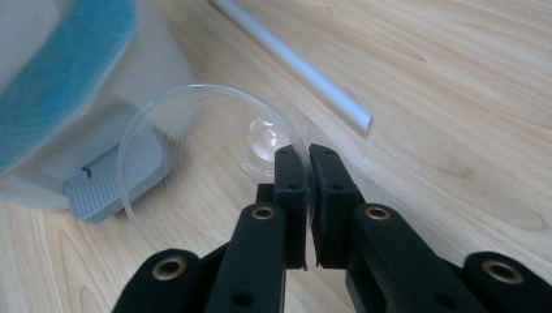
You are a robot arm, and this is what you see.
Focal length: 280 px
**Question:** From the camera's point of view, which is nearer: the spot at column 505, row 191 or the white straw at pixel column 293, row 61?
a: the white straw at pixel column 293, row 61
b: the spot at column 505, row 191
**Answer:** b

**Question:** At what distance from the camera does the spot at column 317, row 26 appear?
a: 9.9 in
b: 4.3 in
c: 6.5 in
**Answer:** a

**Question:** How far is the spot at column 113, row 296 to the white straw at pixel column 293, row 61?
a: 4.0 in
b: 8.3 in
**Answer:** b

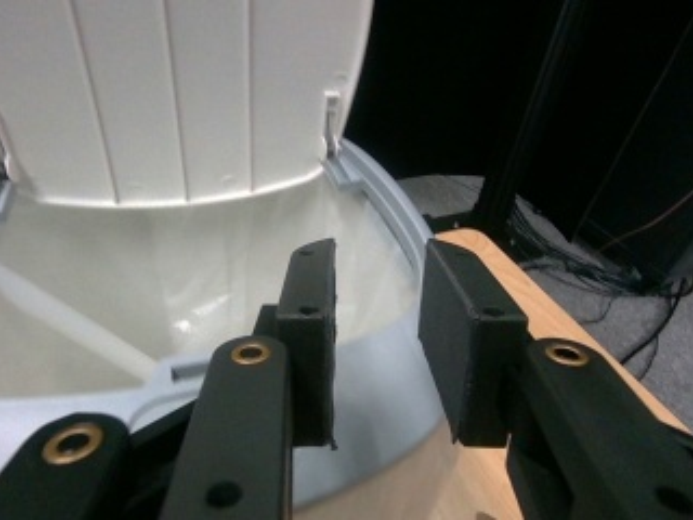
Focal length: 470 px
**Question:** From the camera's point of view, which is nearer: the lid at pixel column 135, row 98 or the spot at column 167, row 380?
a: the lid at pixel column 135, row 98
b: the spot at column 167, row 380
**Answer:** b

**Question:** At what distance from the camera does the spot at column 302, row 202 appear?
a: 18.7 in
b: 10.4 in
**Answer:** b

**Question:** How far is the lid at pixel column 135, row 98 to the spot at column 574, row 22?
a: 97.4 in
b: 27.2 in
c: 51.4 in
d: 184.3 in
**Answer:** c

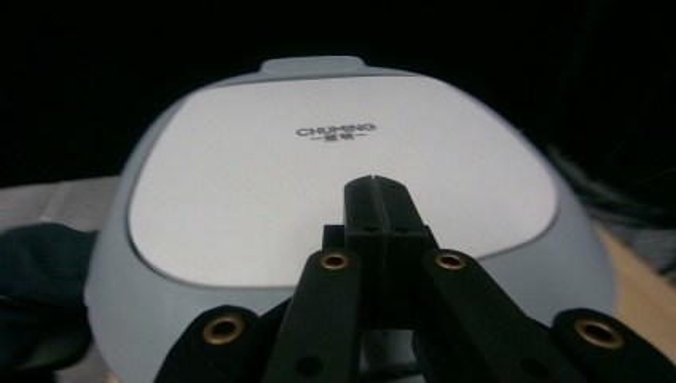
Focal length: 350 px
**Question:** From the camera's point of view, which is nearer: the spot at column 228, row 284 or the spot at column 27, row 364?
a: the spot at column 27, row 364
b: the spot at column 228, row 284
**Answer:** b

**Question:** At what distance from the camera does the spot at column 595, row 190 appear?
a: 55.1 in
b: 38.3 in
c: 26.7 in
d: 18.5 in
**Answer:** a

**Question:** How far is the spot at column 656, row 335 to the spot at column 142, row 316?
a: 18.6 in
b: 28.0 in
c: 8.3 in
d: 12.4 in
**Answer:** a

